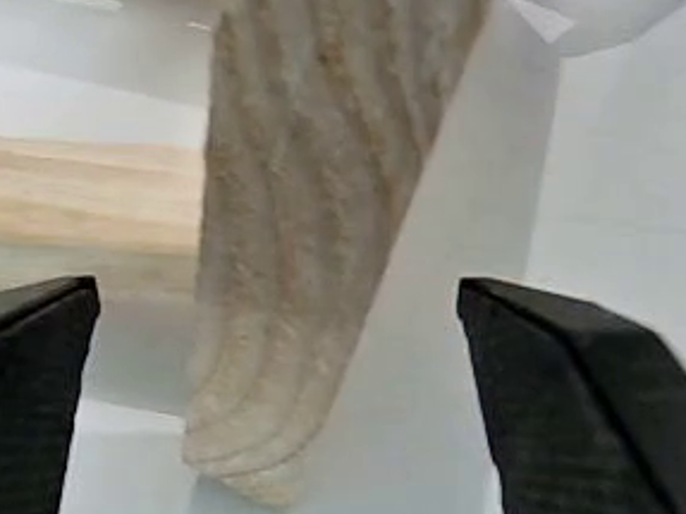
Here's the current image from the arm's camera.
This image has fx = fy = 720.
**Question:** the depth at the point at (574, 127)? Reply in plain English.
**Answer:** The scene depth at the point at (574, 127) is 23.8 centimetres.

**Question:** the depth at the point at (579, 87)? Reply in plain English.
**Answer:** The scene depth at the point at (579, 87) is 25.3 centimetres.

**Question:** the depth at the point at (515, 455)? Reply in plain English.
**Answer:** The scene depth at the point at (515, 455) is 8.8 centimetres.

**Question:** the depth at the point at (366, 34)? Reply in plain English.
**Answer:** The scene depth at the point at (366, 34) is 8.3 centimetres.

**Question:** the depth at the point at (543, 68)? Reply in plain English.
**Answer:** The scene depth at the point at (543, 68) is 26.0 centimetres.

